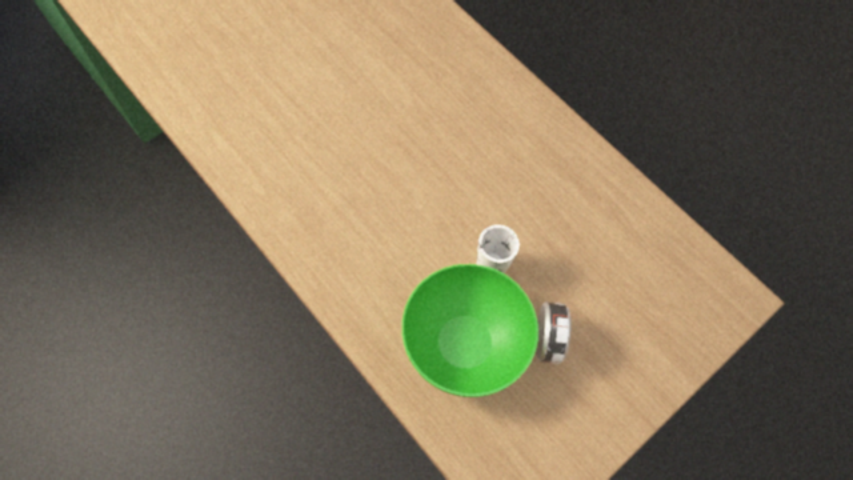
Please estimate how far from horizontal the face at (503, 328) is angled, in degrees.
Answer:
37°.
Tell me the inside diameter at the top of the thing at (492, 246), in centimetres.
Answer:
5cm.
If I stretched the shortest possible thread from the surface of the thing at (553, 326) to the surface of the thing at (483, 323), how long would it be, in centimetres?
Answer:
1cm.
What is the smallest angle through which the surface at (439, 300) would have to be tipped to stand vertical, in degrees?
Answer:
46°.
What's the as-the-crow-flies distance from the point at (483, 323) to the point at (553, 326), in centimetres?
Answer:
12cm.
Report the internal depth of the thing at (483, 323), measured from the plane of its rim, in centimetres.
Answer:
7cm.
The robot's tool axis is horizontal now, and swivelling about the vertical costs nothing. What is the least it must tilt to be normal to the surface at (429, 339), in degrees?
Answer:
55°.
